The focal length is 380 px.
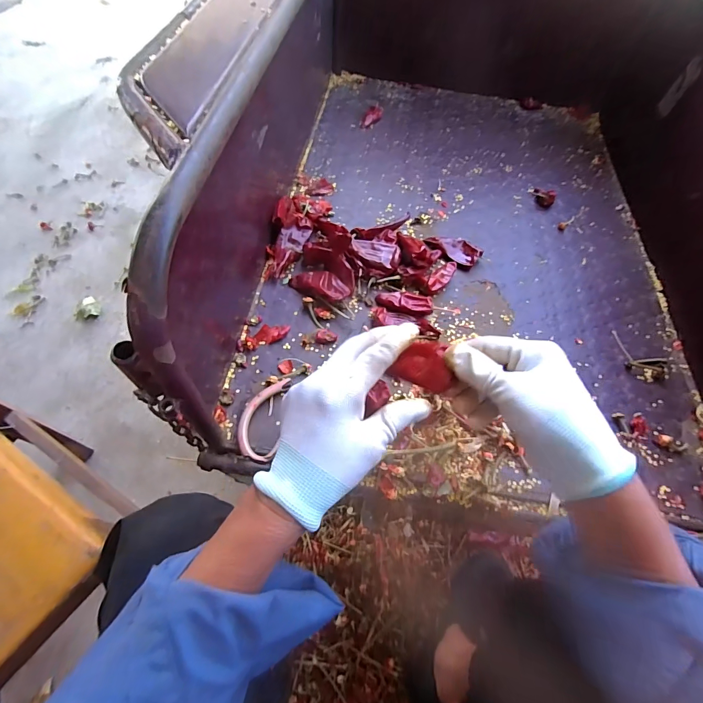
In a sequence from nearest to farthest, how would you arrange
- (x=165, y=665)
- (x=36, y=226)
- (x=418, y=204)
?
(x=165, y=665) → (x=418, y=204) → (x=36, y=226)

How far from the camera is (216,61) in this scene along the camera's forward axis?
12.30 inches

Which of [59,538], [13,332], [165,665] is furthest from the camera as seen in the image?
[13,332]

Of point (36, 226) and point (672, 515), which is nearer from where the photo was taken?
point (672, 515)

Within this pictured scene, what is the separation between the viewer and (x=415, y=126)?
68.9 cm

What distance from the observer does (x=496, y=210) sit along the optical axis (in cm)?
58.4

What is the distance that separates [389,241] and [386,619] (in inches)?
23.22

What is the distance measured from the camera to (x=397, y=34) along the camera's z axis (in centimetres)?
73.5

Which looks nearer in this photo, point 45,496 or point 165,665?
point 165,665

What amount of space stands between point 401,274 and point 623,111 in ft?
1.86

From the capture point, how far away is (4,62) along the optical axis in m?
1.38

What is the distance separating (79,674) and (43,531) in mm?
129

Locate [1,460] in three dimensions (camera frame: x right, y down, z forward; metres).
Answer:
(-0.323, 0.101, 0.349)

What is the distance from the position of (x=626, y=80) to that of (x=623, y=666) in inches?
33.74

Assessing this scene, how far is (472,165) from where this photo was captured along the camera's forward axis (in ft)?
2.10

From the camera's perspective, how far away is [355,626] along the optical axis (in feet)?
1.92

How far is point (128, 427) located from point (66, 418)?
0.426 ft

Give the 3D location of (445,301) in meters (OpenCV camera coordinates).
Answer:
(0.120, -0.063, 0.485)

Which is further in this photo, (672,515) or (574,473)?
(672,515)

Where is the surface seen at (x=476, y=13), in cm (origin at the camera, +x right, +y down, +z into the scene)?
(23.7, -64.2, 71.9)

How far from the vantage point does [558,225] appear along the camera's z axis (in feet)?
1.90

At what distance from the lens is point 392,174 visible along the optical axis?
2.008ft

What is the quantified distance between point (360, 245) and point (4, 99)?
1613 millimetres
